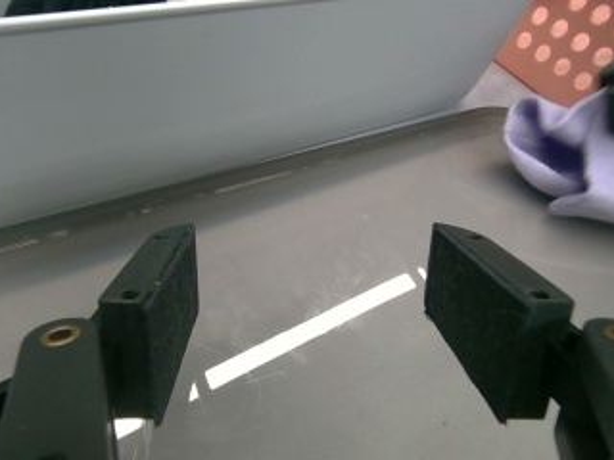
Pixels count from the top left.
Q1. What is the depth value of the point at <160, 106> (mm)? Answer in a sentence.
A1. The depth is 130 mm.

Q2. In terms of depth, which comes first from the camera: the point at <346, 370> or the point at <599, 188>? Tell me briefly.
A2. Looks like the point at <346, 370>.

Q3. What's the length of the vector from the point at <346, 370> to the point at <93, 137> (mm)? Tell me briefly.
A3. Roughly 111 mm.

Q4. How far back from the lens is the point at <421, 390> (mm)? Tell me briefly.
A4. Estimated at 141 mm.

Q5. The point at <93, 137> is it farther from camera than the point at <304, 290>? Yes or no?
A5. no

Q6. What's the depth to the point at <306, 110> (mm)? Answer in a sentence.
A6. The camera is 172 mm from the point at <306, 110>.

